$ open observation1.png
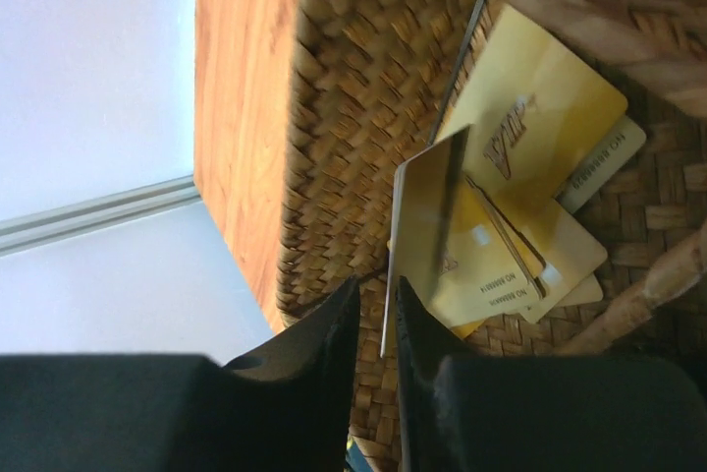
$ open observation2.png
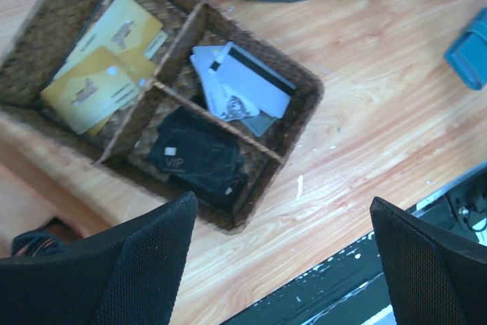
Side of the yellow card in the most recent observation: left.
